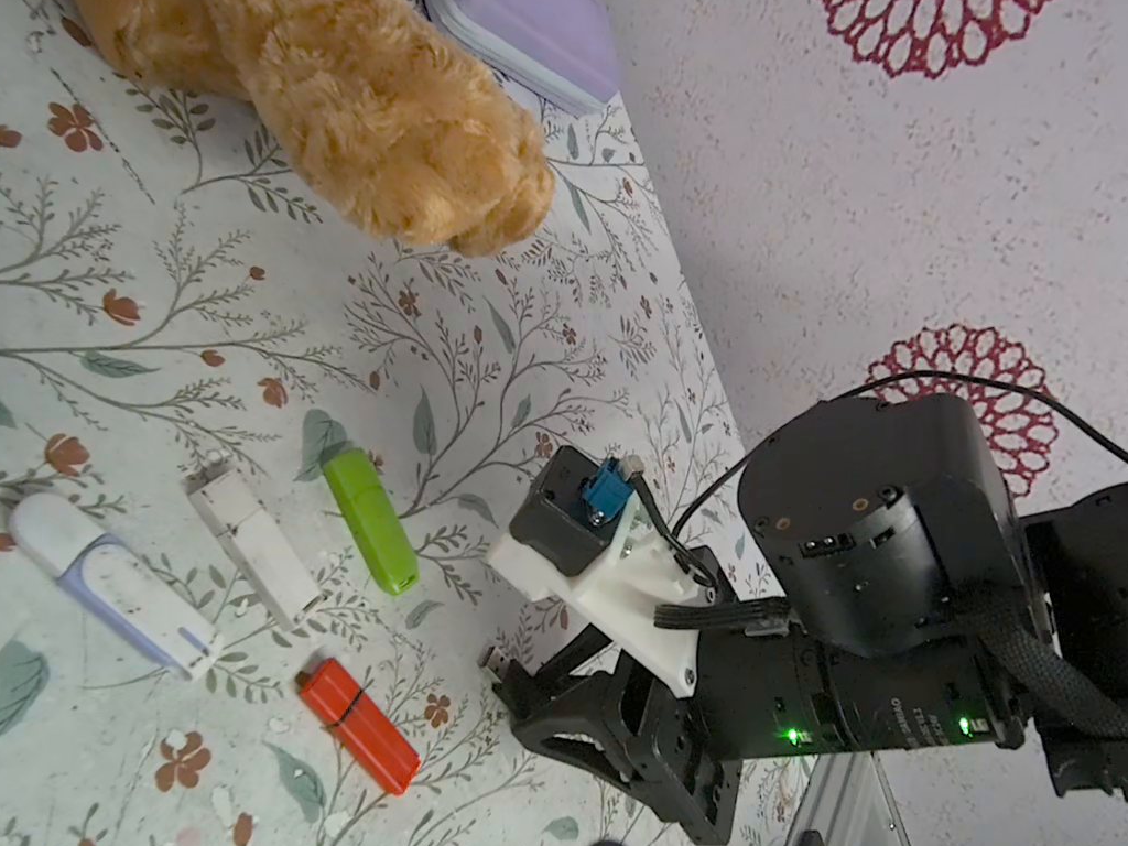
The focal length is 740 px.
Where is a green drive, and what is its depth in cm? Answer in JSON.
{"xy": [370, 522], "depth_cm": 31.1}
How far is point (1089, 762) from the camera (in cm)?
22.6
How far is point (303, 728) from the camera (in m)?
0.272
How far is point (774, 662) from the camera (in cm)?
28.2
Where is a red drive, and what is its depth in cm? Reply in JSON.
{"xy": [358, 726], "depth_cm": 28.1}
